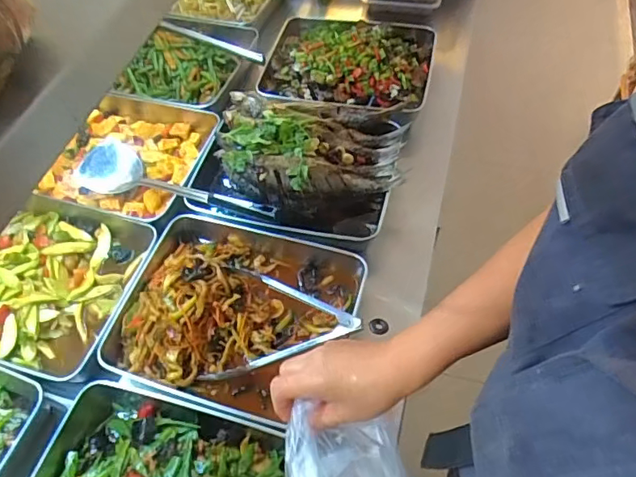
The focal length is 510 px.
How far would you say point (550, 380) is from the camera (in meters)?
0.260

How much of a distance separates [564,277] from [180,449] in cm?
46.0

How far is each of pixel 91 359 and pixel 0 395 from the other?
0.417ft

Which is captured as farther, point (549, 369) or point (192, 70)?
point (192, 70)

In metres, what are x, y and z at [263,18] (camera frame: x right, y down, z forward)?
(-0.114, -0.454, 1.030)

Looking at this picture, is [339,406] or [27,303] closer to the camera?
[339,406]

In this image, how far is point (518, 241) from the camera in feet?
1.492

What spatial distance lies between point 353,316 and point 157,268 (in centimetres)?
28.9

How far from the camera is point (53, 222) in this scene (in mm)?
778

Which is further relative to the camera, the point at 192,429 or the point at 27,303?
the point at 27,303

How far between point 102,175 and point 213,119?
8.10 inches

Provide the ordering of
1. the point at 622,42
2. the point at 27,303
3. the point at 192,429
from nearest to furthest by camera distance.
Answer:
the point at 192,429, the point at 27,303, the point at 622,42

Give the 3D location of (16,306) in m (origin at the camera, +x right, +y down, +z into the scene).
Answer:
(-0.404, 0.091, 0.682)

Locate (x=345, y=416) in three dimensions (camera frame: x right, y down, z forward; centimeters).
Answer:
(2.5, 16.3, 47.6)

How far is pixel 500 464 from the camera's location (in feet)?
0.975

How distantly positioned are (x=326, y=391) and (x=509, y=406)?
0.211 m

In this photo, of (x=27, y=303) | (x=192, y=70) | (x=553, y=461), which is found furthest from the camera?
(x=192, y=70)

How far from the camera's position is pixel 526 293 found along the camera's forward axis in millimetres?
315

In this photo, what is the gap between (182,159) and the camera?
84.1cm

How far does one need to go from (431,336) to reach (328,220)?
1.151ft

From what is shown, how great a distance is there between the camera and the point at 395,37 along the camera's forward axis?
2.950ft

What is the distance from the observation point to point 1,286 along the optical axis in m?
0.697

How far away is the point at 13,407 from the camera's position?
0.655 m
